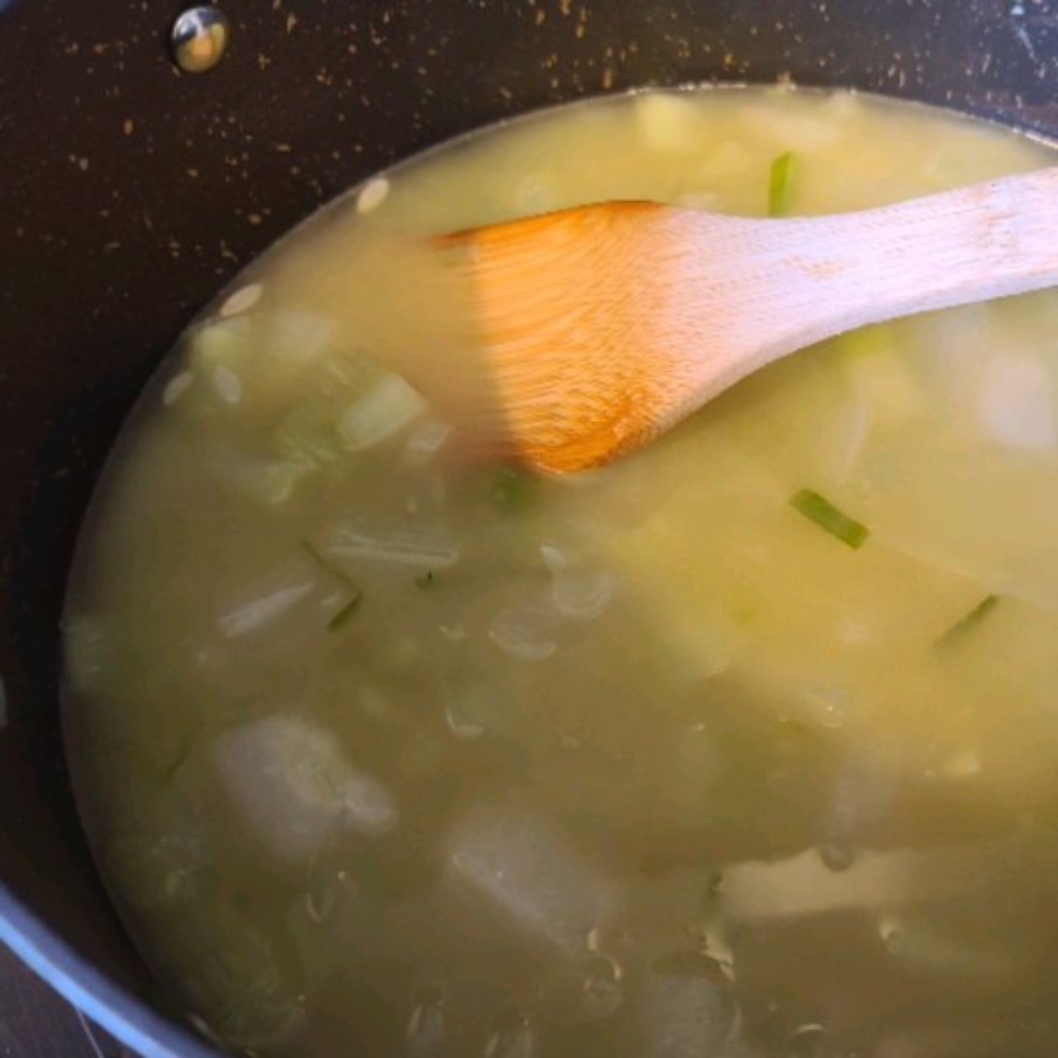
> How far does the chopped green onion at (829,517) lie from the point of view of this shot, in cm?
33.9 centimetres
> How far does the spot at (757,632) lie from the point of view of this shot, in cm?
32.9 centimetres
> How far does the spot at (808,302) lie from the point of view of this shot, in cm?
33.7 centimetres
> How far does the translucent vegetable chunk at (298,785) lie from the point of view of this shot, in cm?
31.0 centimetres
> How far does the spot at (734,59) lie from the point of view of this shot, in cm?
39.8 centimetres
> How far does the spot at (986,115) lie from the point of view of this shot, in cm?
40.1 centimetres
